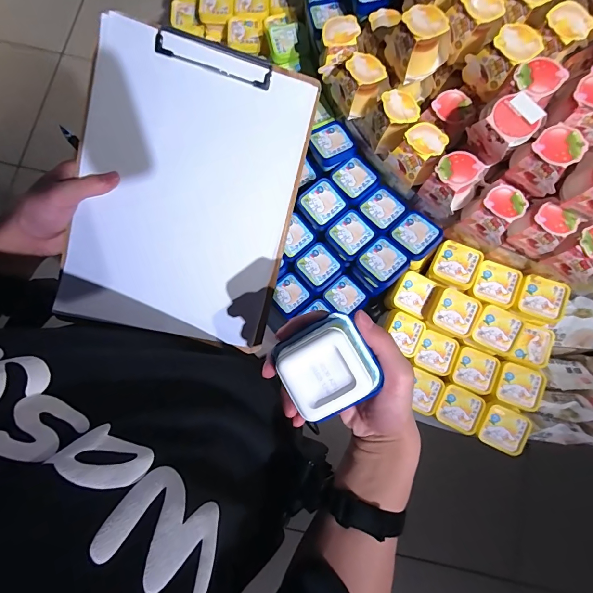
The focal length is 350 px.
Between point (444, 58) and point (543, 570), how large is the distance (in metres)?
1.872

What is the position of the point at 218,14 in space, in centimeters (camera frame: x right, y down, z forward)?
(-16.3, -59.0, 73.5)

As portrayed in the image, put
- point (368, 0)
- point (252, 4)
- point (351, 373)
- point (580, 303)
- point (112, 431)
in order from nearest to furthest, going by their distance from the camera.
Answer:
point (112, 431) → point (351, 373) → point (368, 0) → point (580, 303) → point (252, 4)

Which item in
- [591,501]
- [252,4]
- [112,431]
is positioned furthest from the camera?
[591,501]

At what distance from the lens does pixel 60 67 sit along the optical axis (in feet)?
5.703

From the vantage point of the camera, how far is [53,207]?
0.343m

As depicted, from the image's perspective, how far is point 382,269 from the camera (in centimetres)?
59.4

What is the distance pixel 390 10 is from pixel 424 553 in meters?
1.838

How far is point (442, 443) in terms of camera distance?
1.965m

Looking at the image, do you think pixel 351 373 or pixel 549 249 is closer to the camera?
pixel 351 373

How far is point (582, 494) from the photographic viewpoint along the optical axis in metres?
1.662

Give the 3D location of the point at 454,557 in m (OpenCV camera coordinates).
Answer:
(0.658, 1.088, 1.467)

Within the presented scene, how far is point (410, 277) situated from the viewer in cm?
62.5

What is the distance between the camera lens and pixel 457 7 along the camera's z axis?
1.575ft

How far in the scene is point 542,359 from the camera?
2.003 ft

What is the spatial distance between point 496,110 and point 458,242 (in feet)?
0.707

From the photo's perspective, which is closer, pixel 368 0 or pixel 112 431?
pixel 112 431

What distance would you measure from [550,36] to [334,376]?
554 mm

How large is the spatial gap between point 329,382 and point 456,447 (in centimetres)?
202.9

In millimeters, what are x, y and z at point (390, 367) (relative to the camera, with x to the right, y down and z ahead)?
(73, 55, 274)

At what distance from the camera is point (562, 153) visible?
44.0cm

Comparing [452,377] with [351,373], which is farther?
[452,377]

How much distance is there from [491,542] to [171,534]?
1.863 meters
